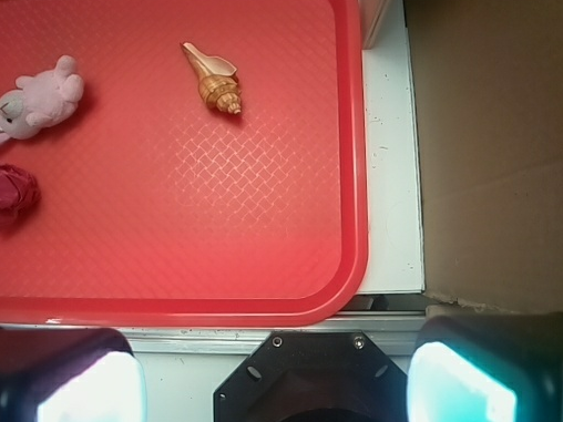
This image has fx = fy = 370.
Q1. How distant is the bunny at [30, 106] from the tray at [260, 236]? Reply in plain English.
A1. Roughly 8.0 inches.

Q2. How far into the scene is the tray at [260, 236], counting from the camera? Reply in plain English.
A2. Close to 11.4 inches.

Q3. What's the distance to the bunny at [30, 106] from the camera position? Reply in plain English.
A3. Roughly 10.4 inches.

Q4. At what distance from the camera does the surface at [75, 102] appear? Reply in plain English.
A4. Approximately 10.8 inches.

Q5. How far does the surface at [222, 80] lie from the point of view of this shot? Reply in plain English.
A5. The surface at [222, 80] sits about 10.8 inches away.

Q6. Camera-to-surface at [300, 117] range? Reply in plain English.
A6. I'd say 11.8 inches.

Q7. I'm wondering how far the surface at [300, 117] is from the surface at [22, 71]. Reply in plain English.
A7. Estimated: 9.8 inches.

